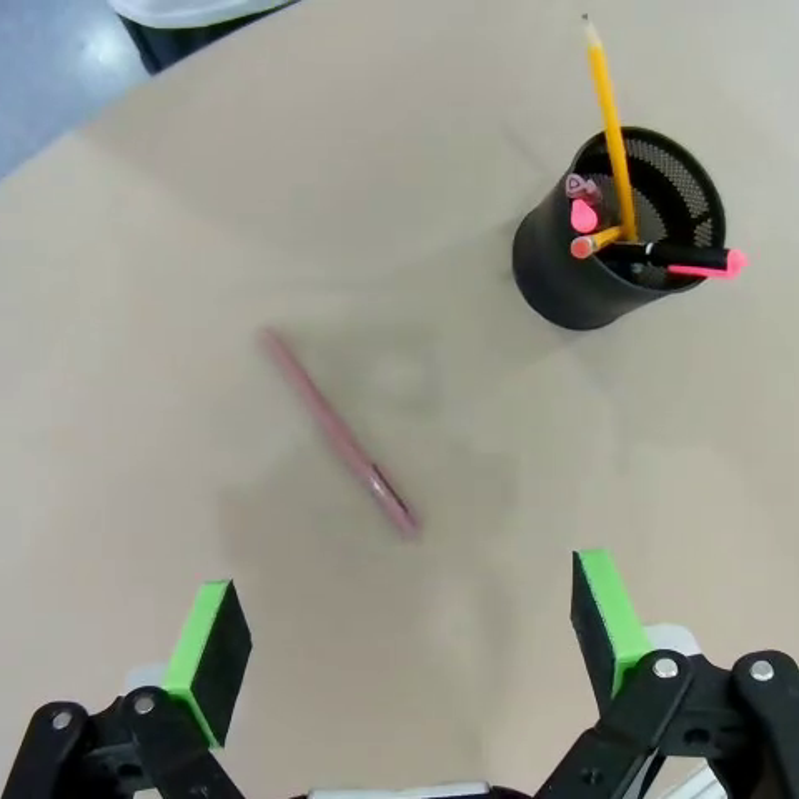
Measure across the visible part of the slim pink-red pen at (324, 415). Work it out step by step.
True size ≈ 14.2 cm
Endpoints: (263, 334), (415, 536)
Size in the image = √((415 − 263)² + (536 − 334)²) = 253 px
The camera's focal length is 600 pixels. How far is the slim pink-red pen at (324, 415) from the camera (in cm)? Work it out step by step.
Distance from the camera = focal length × true size / size in the image = 600 × 14.2 / 253 = 33.7 cm
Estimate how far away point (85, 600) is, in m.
0.32
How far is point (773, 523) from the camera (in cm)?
35.3
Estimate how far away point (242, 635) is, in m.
0.14
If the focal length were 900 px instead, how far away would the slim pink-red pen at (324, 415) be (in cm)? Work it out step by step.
Distance from the camera = focal length × true size / size in the image = 900 × 14.2 / 253 = 50.5 cm
